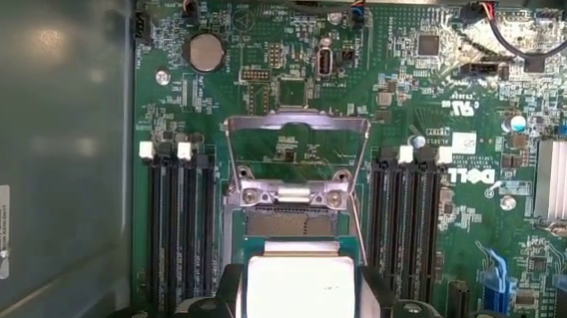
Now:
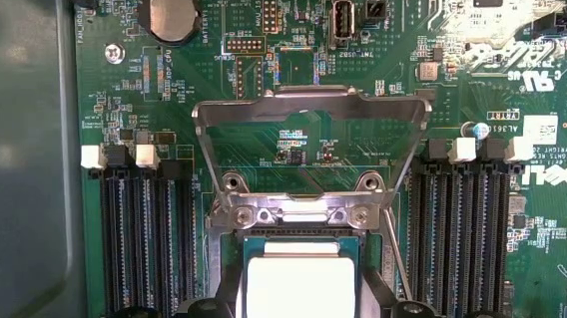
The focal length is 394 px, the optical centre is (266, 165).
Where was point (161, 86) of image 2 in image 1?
[195, 101]
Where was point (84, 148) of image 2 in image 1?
[141, 143]
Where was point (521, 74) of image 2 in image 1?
[451, 103]
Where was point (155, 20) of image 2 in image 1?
[193, 55]
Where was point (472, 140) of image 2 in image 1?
[410, 147]
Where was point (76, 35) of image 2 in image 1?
[135, 63]
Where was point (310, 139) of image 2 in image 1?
[300, 143]
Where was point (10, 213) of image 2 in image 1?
[95, 184]
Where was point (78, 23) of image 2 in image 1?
[137, 55]
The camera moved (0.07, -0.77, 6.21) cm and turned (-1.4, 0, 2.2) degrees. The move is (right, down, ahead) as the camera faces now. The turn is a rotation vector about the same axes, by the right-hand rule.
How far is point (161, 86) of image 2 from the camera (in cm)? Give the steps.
Same point in image 1: (195, 101)
Lens distortion: small
With the camera's turn undone = (195, 101) rotated by (1.4, 0, -2.2) degrees = (192, 94)
Parallax in x = 192 - 161 = 31 px
Pixels from centre = 192 - 266 = -74 px
Depth = (focal length · move right - pixels from centre · move ahead) / parallax = (394 · 0.07 - (-74) · 6.21) / 31 = (27.58 - (-459.54)) / 31 = 487.12 / 31 = 15.7 cm
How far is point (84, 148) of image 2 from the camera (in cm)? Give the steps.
Same point in image 1: (141, 143)
Lens distortion: small
With the camera's turn undone = (141, 143) rotated by (1.4, 0, -2.2) degrees = (140, 138)
Parallax in x = 140 - 84 = 56 px
Pixels from centre = 140 - 266 = -126 px
Depth = (focal length · move right - pixels from centre · move ahead) / parallax = (394 · 0.07 - (-126) · 6.21) / 56 = (27.58 - (-782.46)) / 56 = 810.04 / 56 = 14.5 cm
